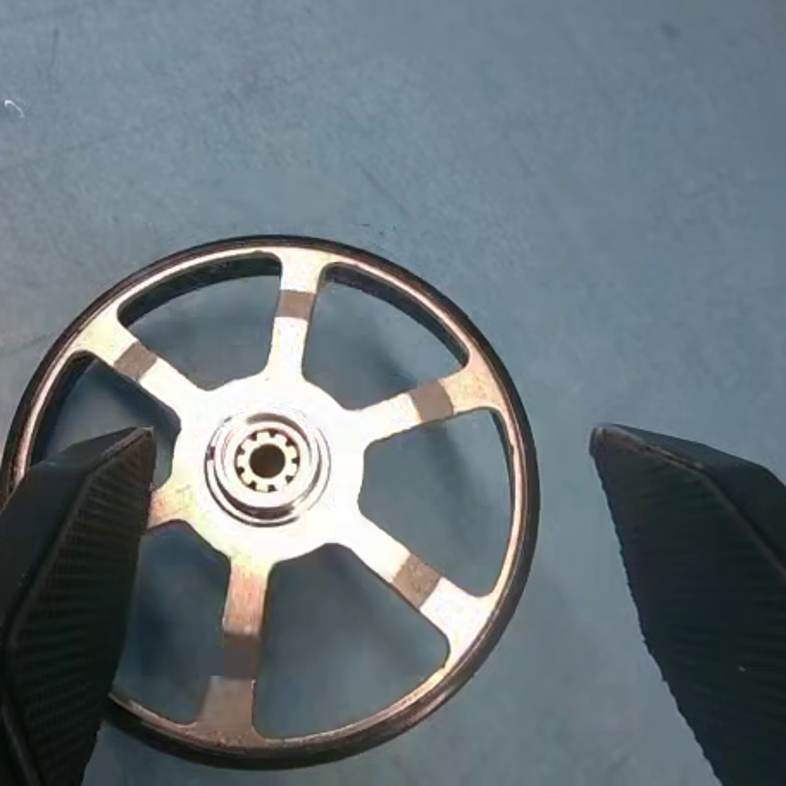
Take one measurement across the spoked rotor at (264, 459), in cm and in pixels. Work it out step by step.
Physical size ≈ 8.1 cm
Opposite edges: (164, 259), (401, 730)
Size in pixels = √((401 - 164)² + (730 - 259)²) = 527 px
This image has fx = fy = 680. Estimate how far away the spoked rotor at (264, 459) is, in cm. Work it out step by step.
Distance = focal length · physical size / size in pixels = 680 · 8.1 / 527 = 10.5 cm
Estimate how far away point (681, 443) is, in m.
0.086
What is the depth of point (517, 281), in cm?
18.0
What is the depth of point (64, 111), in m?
0.152
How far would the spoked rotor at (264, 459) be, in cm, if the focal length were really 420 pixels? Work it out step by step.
Distance = focal length · physical size / size in pixels = 420 · 8.1 / 527 = 6.5 cm
